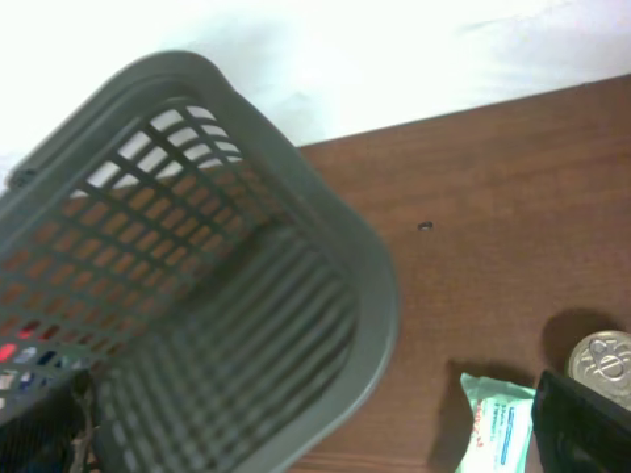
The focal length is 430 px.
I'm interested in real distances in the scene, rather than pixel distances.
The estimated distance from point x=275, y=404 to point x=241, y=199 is 9 inches.
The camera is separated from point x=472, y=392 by 16 inches.
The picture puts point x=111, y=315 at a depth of 21 inches.
